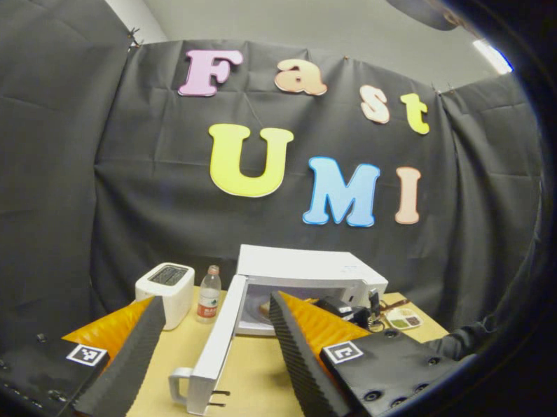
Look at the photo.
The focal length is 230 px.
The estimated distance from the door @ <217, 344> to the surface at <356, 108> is 1197 mm.
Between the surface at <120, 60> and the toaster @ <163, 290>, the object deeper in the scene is the surface at <120, 60>.
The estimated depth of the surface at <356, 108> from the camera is 1010 mm.
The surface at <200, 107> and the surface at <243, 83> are 258 mm apart.
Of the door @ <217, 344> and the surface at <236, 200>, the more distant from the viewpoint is the surface at <236, 200>.
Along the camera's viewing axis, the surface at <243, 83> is 914 mm out.
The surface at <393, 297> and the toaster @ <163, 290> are 1051 mm apart.
